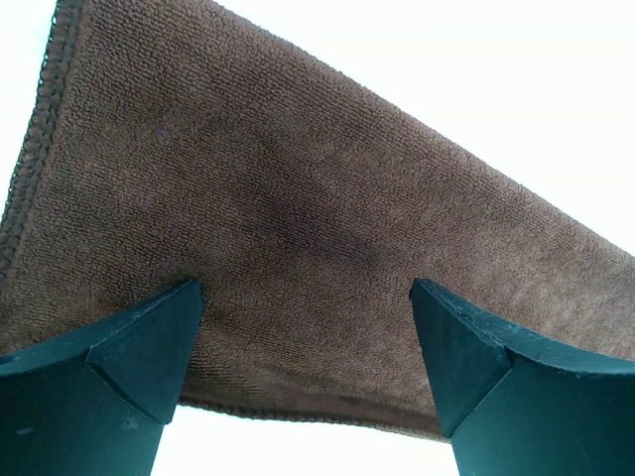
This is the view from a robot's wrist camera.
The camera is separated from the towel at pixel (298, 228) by 6 inches.
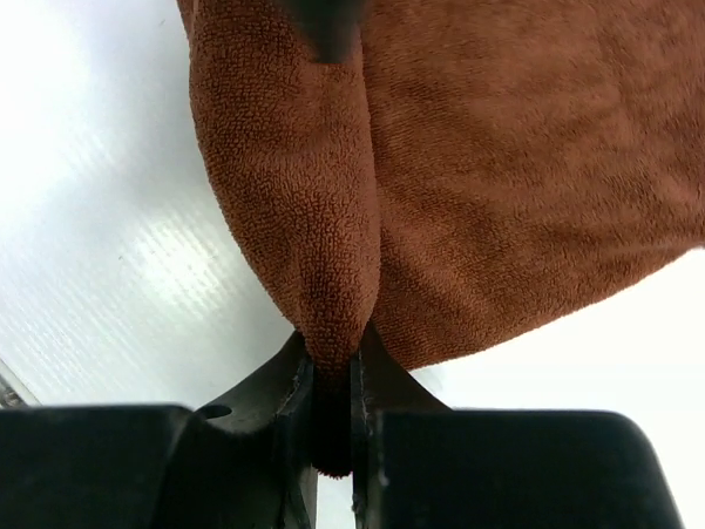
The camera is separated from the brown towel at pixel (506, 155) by 6 inches.
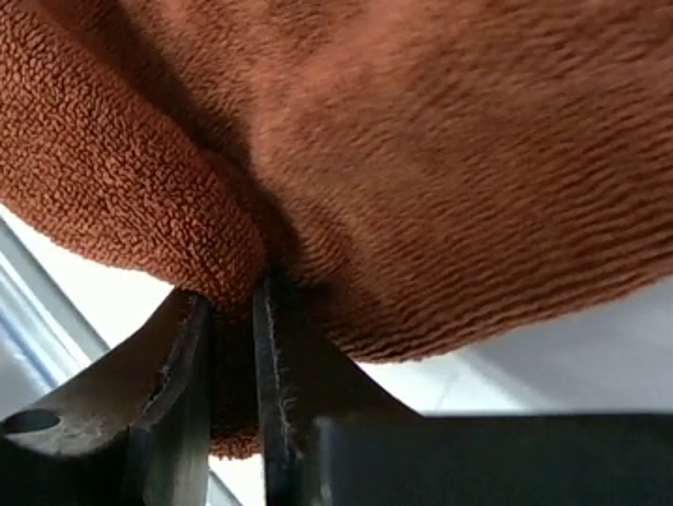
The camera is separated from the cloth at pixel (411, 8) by 4 inches.
